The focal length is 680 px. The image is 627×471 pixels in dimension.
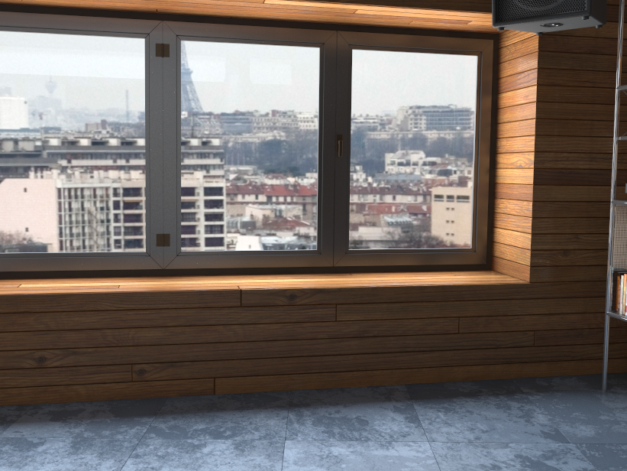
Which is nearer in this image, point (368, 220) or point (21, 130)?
point (21, 130)

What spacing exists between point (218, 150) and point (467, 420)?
1.92 meters

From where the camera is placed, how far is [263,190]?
12.6 feet

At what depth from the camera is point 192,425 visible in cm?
301

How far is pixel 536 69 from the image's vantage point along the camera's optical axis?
359 centimetres

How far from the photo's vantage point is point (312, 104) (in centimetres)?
384

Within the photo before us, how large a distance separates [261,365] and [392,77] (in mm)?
1795

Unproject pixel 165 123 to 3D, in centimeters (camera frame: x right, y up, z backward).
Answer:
(-80, 61, -368)

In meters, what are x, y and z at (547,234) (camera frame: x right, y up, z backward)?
(1.28, 0.01, -3.69)

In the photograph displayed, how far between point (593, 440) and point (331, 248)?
5.58ft

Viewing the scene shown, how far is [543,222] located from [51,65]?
2.76 meters

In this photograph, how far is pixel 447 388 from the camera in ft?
11.7

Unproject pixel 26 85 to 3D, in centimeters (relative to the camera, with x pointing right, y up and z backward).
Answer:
(-150, 78, -354)

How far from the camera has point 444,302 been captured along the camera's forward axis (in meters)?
3.61

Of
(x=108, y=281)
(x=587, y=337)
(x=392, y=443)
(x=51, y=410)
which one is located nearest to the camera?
(x=392, y=443)

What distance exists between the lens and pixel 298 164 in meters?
3.86

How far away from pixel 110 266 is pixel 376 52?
1.92 meters

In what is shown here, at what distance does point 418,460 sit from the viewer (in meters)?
2.67

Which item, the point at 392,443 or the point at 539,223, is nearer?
the point at 392,443

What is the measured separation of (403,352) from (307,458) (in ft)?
3.53

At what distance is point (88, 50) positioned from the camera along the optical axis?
141 inches

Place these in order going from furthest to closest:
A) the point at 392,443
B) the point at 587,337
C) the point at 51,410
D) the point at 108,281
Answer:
the point at 587,337, the point at 108,281, the point at 51,410, the point at 392,443
